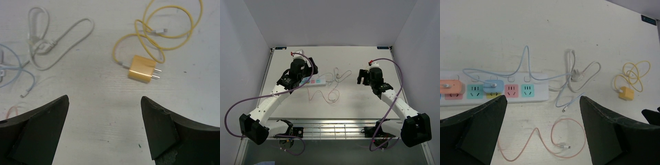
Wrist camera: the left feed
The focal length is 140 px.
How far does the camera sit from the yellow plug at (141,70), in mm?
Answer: 241 millimetres
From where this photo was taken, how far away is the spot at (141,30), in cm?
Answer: 27.5 centimetres
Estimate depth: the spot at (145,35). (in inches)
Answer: 10.6 inches
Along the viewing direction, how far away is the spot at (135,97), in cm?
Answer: 26.7 centimetres
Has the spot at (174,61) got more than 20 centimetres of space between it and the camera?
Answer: yes
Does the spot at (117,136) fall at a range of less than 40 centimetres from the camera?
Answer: yes
